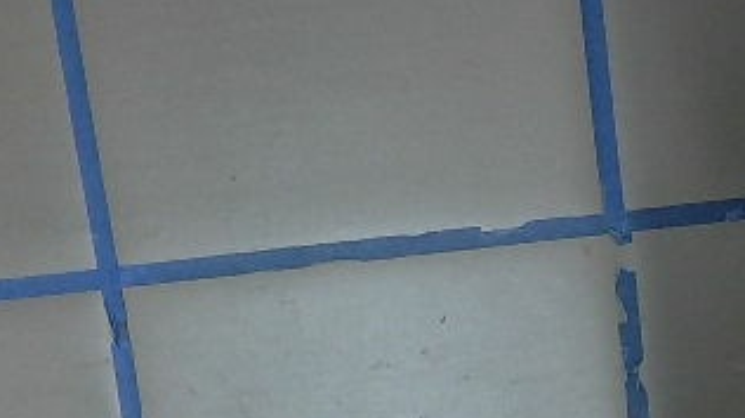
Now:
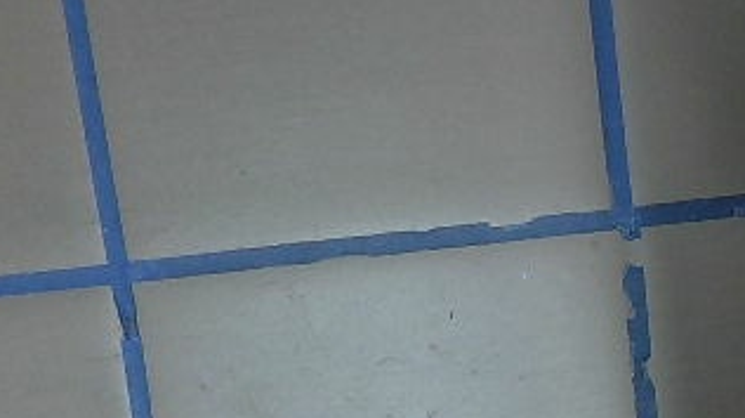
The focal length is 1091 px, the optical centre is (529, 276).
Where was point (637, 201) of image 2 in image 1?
[629, 206]
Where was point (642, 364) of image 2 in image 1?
[634, 369]
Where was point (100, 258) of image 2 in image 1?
[90, 263]
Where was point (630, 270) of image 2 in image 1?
[623, 275]
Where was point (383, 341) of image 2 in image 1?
[374, 345]
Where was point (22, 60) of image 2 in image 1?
[11, 64]
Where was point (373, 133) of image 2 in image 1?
[365, 137]
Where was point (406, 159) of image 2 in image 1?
[398, 163]
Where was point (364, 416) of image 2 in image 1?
out of view
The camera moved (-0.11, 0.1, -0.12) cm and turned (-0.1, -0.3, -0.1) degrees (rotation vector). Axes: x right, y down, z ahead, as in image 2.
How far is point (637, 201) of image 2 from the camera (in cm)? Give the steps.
Same point in image 1: (629, 206)
Lens distortion: small
Without the rotation = (629, 206) rotated by (0.1, 0.3, 0.1) degrees = (635, 204)
Disparity in y = 204 − 201 = 3 px, too small to triangulate
Depth ≈ 49.4 cm
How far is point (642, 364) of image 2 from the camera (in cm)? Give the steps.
Same point in image 1: (634, 369)
Lens distortion: small
Without the rotation = (634, 369) rotated by (0.1, 0.3, 0.1) degrees = (640, 367)
Disparity in y = 367 − 364 = 3 px, too small to triangulate
Depth ≈ 50.5 cm
